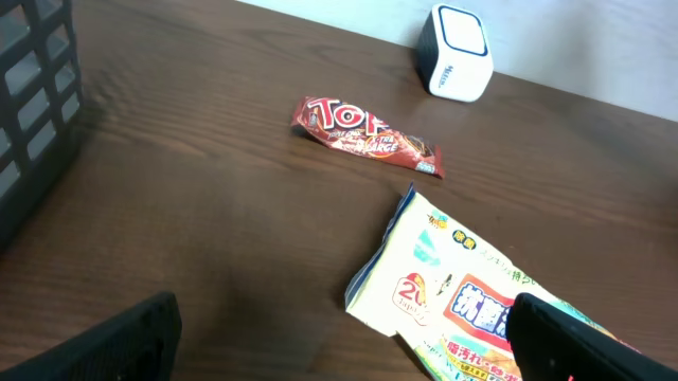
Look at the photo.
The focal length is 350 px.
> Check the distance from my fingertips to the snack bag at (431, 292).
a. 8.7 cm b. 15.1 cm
b. 15.1 cm
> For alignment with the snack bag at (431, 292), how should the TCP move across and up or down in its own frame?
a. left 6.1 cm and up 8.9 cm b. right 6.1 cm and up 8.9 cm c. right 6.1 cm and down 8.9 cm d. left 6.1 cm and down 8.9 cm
c. right 6.1 cm and down 8.9 cm
